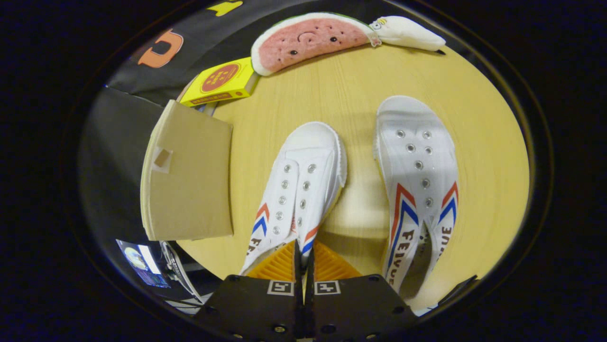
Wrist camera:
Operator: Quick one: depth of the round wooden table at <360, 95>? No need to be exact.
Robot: 18 centimeters.
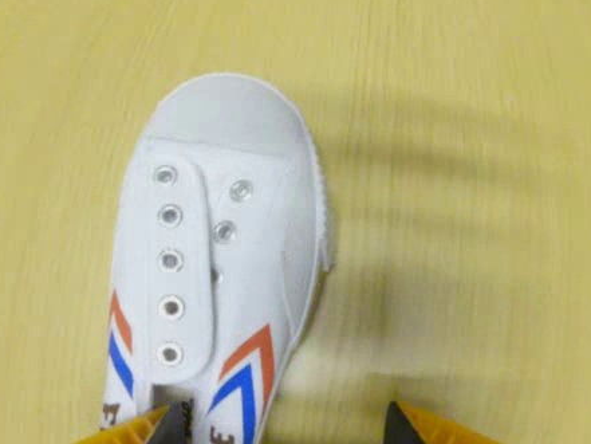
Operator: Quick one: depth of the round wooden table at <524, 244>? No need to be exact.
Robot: 19 centimeters.
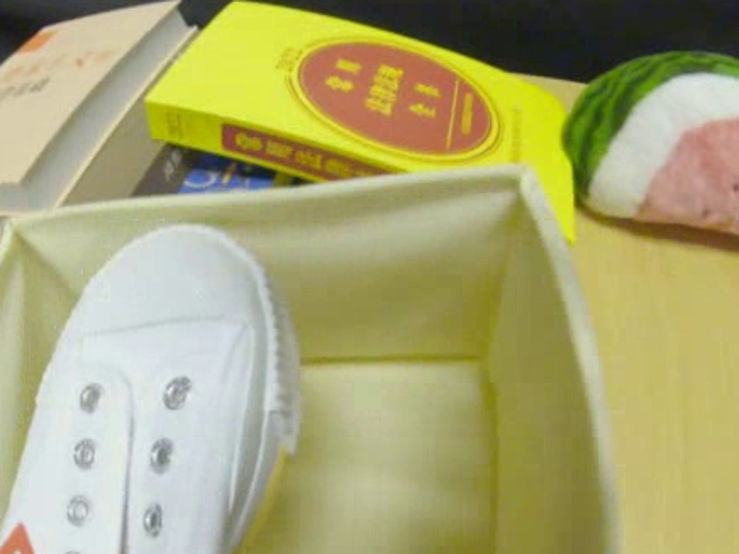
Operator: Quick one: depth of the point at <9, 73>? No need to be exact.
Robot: 38 centimeters.
